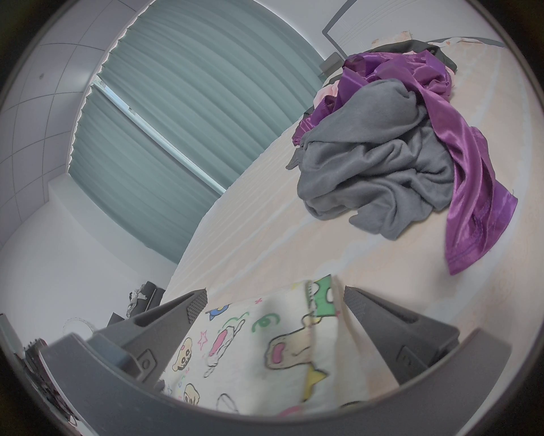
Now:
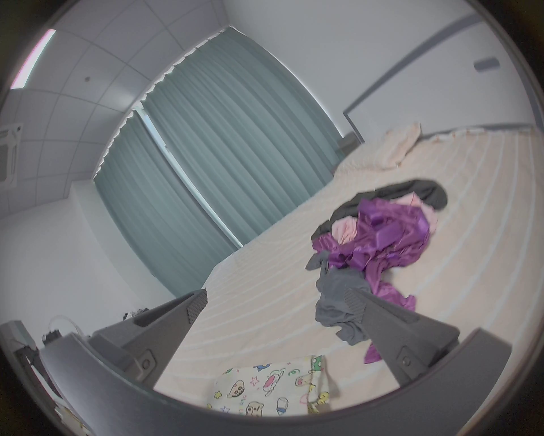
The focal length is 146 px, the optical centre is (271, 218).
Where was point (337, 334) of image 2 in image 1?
[353, 221]
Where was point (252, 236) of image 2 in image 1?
[234, 178]
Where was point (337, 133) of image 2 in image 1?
[318, 57]
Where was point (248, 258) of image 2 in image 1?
[229, 195]
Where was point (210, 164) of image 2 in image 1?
[178, 111]
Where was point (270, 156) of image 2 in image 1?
[244, 88]
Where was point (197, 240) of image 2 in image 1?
[181, 198]
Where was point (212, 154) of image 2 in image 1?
[178, 100]
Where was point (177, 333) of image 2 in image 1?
on the gripper
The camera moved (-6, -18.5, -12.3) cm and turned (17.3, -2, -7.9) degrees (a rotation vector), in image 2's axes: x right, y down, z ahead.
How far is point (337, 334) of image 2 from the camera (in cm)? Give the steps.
In image 1: (353, 221)
Lens distortion: too large to triangulate
Depth by eye ≈ 23.6 cm
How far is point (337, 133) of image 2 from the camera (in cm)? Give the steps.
In image 1: (318, 57)
Lens distortion: too large to triangulate
Depth by eye ≈ 150.1 cm
